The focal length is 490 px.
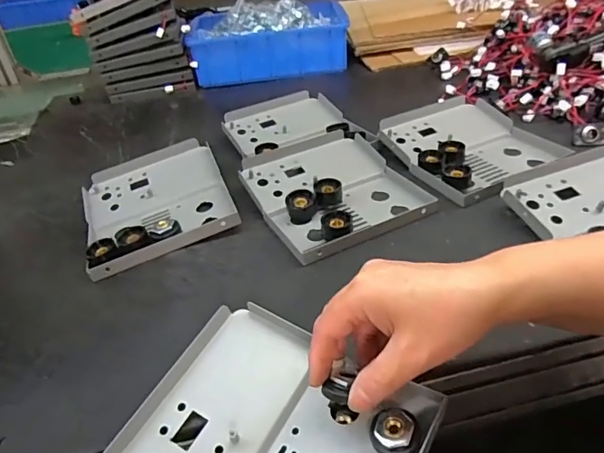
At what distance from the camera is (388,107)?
844 mm

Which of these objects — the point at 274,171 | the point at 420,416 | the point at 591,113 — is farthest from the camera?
the point at 591,113

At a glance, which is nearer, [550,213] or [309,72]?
[550,213]

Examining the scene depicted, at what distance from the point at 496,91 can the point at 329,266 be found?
1.349 ft

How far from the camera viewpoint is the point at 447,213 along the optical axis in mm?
490

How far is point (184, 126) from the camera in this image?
74.4 centimetres

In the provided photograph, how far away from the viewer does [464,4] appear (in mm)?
983

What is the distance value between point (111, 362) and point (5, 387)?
84 mm

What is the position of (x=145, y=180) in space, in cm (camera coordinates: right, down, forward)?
(-19.0, -5.6, 59.0)

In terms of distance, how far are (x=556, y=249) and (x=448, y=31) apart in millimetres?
758

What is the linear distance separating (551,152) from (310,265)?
32.7 cm

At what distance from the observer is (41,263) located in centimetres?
52.1

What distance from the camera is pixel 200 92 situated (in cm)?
91.4

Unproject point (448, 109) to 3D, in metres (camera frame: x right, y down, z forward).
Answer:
(0.193, -0.154, 0.640)

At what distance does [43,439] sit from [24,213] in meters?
0.380

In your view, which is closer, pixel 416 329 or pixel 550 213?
pixel 416 329

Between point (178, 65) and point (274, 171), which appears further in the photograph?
point (178, 65)

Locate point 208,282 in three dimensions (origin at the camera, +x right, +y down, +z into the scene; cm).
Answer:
(-8.4, 5.0, 43.7)

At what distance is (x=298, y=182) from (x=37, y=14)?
1.992 metres

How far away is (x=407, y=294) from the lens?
265 millimetres

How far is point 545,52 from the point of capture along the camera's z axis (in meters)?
0.698

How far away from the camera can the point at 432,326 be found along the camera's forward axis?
0.255 metres

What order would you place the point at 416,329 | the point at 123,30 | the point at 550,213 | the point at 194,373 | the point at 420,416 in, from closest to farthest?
the point at 416,329
the point at 420,416
the point at 194,373
the point at 550,213
the point at 123,30
